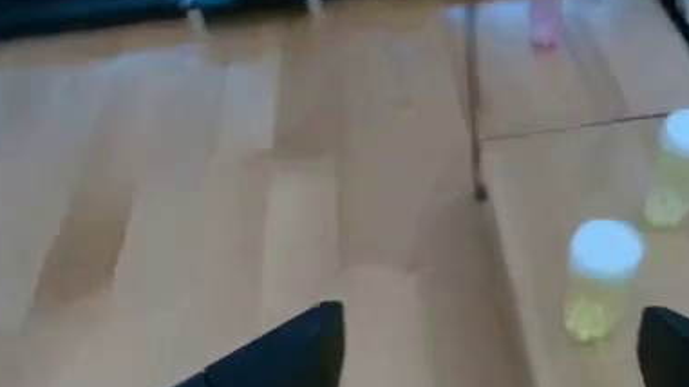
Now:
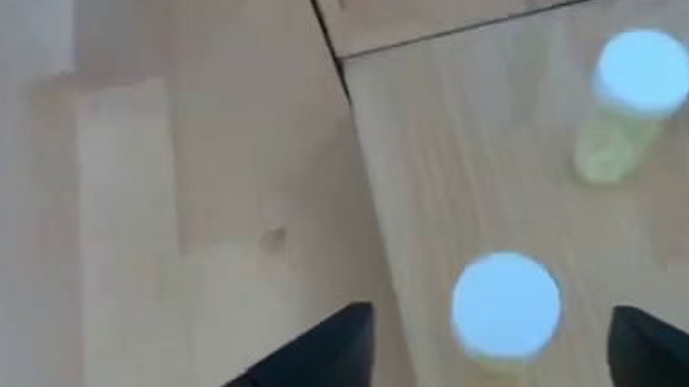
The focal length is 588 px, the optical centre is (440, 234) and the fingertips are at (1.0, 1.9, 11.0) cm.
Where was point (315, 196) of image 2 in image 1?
[441, 241]
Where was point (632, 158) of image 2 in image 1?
[686, 207]
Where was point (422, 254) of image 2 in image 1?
[531, 262]
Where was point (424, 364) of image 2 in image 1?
[535, 338]
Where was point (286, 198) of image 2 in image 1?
[419, 241]
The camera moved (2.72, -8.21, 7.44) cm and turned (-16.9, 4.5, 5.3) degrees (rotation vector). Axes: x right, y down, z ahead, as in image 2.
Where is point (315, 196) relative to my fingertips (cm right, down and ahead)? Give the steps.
Match in image 1: (441, 241)
Lens distortion: small
Corrected for the turn = (441, 241) rotated by (16.9, -4.5, -5.3) degrees = (386, 65)
Shift in y = 65 - 196 = -131 px
Pixels from centre = 65 - 234 = -169 px
Depth = (focal length * move down - pixels from centre * move ahead) / shift = (588 * (-8.21) - (-169) * 7.44) / (-131) = (-4827.48 - (-1257.36)) / (-131) = -3570.12 / (-131) = 27.3 cm
Right of the camera = (x - centre x) * depth / focal length = (315 - 440) * 27.3 / 588 = -5.8 cm
Down from the camera = (y - centre y) * depth / focal length = (196 - 234) * 27.3 / 588 = -1.8 cm
Offset = (right, down, depth) - fingertips = (-5.8, -1.8, 27.3) - (1.0, 1.9, 11.0) = (-6.8, -3.7, 16.3) cm
Would the fingertips close on that exact spot? no
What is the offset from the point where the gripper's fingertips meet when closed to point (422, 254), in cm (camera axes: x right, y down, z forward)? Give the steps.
Match in image 1: (531, 262)
Lens distortion: small
Corrected for the turn = (531, 262) rotated by (16.9, -4.5, -5.3) degrees = (480, 80)
Shift in y = 80 - 254 = -174 px
Pixels from centre = 80 - 234 = -154 px
Depth = (focal length * move down - pixels from centre * move ahead) / shift = (588 * (-8.21) - (-154) * 7.44) / (-174) = (-4827.48 - (-1145.76)) / (-174) = -3681.72 / (-174) = 21.2 cm
Right of the camera = (x - centre x) * depth / focal length = (422 - 440) * 21.2 / 588 = -0.6 cm
Down from the camera = (y - centre y) * depth / focal length = (254 - 234) * 21.2 / 588 = 0.7 cm
Offset = (right, down, depth) - fingertips = (-0.6, 0.7, 21.2) - (1.0, 1.9, 11.0) = (-1.6, -1.2, 10.2) cm
Would the fingertips close on that exact spot? no
